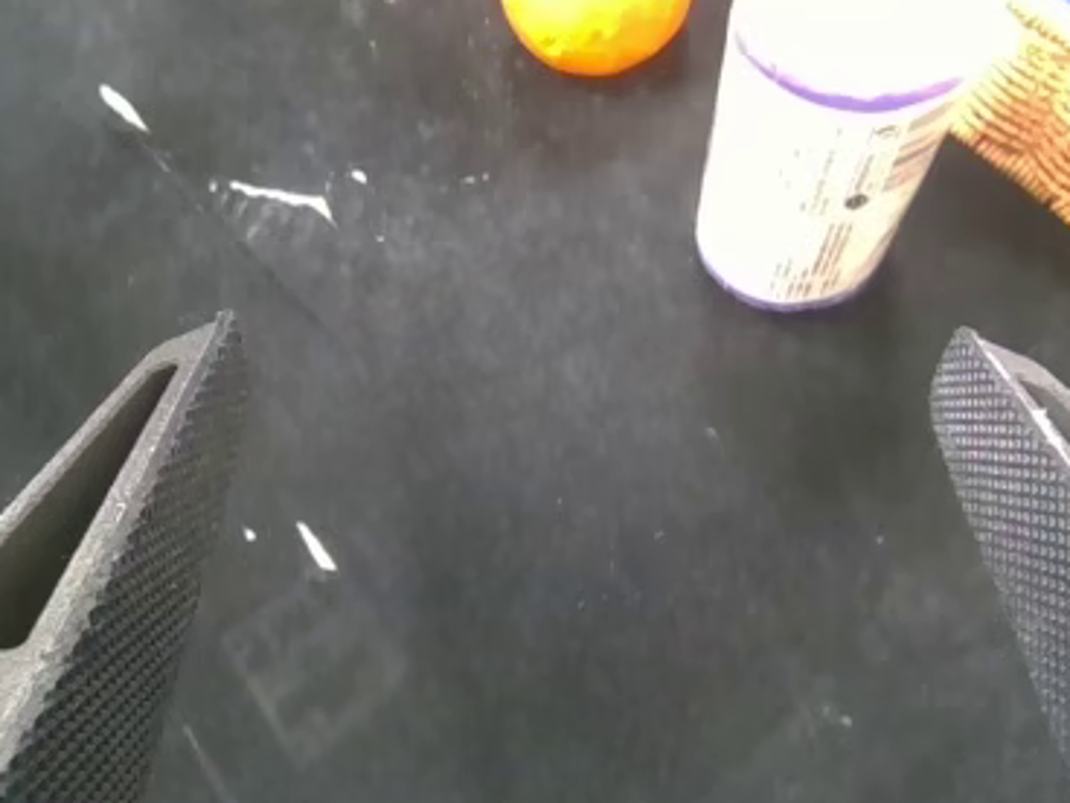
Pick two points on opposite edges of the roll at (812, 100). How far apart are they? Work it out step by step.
Actual span ≈ 6.1 cm
Edges: (726, 59), (933, 159)
Apparent span = √((933 − 726)² + (159 − 59)²) = 230 px
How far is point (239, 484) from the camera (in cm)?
32.3
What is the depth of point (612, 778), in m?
0.275
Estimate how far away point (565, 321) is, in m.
0.331
